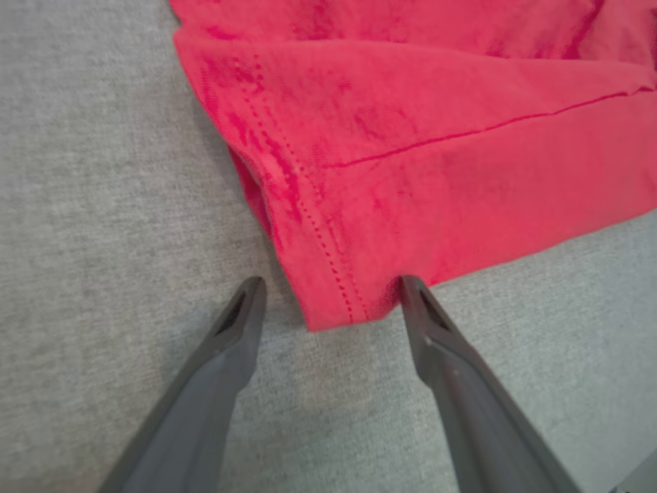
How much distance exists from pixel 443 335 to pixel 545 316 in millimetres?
98

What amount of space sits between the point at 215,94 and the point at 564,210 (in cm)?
14.3

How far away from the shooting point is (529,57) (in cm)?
15.1

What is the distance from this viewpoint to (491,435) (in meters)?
0.056

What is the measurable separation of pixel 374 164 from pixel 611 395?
166mm

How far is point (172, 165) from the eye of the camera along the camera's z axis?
0.104 m

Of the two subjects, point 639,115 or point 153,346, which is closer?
point 153,346

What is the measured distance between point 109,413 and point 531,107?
6.95 inches

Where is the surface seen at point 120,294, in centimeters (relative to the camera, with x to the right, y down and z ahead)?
(-5.7, 1.3, 9.3)

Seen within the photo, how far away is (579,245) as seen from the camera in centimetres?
15.9

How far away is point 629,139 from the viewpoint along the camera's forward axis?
15.1 centimetres

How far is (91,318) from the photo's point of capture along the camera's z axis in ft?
0.293

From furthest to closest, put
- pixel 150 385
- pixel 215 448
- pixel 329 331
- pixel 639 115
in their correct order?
pixel 639 115
pixel 329 331
pixel 150 385
pixel 215 448

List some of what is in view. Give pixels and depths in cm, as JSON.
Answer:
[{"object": "garment", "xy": [452, 158], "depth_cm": 11.8}]

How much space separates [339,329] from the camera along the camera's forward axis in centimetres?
11.4

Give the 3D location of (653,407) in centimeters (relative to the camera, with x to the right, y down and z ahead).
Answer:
(17.6, 8.6, 16.2)

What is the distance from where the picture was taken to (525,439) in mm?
54

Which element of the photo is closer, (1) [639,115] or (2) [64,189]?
(2) [64,189]
